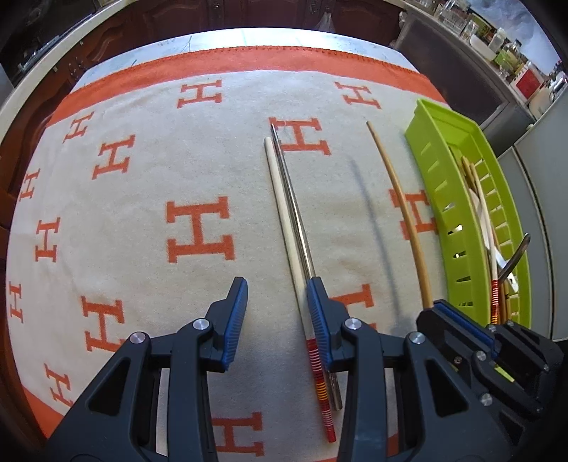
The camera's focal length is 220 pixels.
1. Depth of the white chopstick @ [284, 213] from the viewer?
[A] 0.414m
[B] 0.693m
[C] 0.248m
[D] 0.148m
D
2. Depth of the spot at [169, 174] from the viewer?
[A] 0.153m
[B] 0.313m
A
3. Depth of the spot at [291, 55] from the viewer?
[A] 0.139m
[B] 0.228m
B
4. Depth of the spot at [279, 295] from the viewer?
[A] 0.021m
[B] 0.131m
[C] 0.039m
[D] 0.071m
B
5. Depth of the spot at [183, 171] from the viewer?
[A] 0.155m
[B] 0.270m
A
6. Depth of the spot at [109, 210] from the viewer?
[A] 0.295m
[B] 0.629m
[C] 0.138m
C
